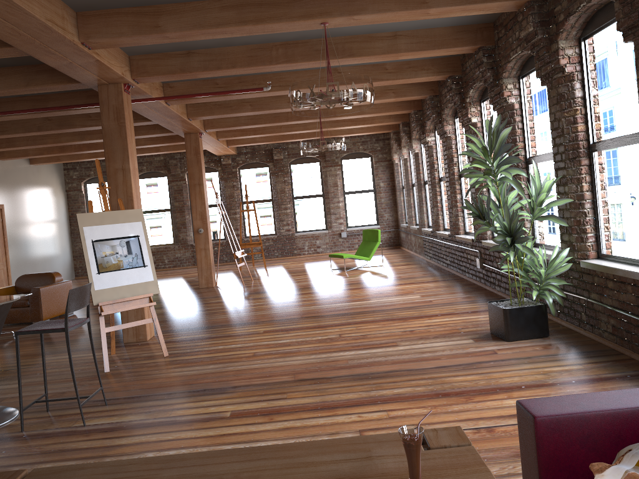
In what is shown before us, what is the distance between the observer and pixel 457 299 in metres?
7.32

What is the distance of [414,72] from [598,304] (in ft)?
14.6

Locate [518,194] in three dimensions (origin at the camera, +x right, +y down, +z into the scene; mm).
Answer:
(2362, -226, 6548)

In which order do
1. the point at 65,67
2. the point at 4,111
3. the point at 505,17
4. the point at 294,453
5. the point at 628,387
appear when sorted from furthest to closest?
1. the point at 4,111
2. the point at 505,17
3. the point at 65,67
4. the point at 628,387
5. the point at 294,453

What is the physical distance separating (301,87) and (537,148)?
294cm

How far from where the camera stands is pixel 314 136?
1389 centimetres

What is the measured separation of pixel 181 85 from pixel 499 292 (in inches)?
209

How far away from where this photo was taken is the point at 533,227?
21.2 feet

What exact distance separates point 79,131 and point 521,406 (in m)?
10.7

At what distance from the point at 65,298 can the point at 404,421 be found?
7.32 meters

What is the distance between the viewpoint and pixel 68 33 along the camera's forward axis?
15.9ft

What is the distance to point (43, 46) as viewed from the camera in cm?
499

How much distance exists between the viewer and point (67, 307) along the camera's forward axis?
3.95 meters

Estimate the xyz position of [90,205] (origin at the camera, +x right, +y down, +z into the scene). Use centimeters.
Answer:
(-239, -9, 575)

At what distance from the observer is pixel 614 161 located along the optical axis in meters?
4.64

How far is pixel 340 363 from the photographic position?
193 inches

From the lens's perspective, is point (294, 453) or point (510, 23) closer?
point (294, 453)

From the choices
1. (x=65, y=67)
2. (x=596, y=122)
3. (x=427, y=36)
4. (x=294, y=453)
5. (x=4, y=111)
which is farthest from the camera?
(x=4, y=111)

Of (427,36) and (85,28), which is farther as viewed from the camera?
(427,36)

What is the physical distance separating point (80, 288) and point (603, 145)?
443cm

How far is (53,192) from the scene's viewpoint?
49.0 ft

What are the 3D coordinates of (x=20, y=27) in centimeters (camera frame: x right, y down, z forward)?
(-242, -151, 448)

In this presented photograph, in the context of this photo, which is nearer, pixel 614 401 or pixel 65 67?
pixel 614 401
